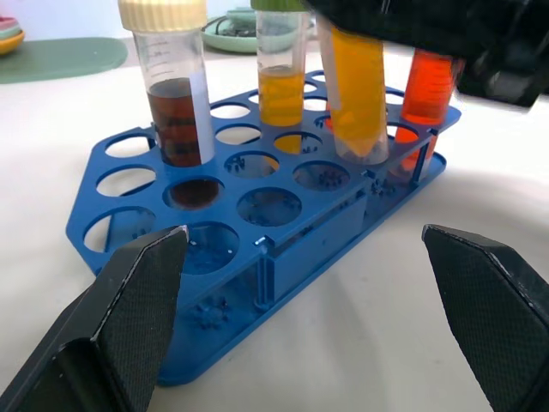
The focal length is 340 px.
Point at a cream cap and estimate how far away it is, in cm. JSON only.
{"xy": [143, 16], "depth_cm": 12.7}
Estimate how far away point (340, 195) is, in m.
0.156
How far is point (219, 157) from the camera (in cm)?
18.1
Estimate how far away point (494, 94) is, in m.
0.122
